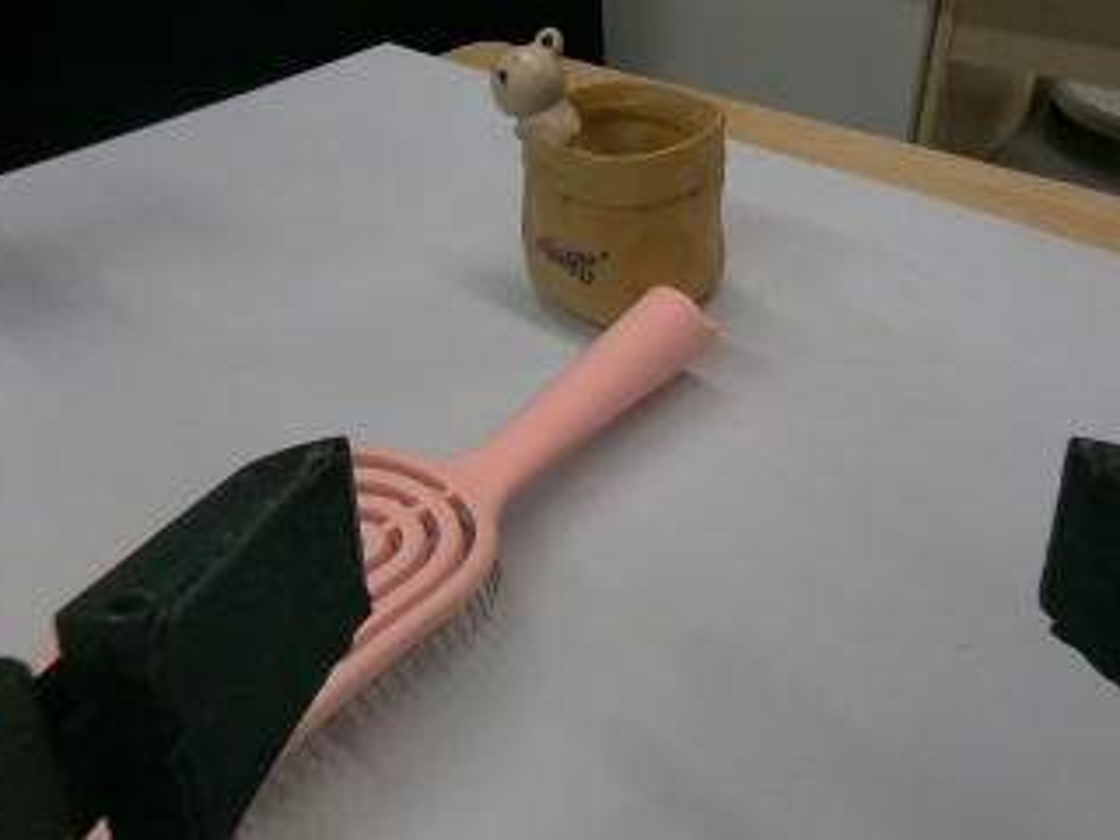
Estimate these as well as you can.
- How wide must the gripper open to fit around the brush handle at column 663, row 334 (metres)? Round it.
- approx. 0.02 metres
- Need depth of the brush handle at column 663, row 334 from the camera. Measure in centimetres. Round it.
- approx. 26 centimetres
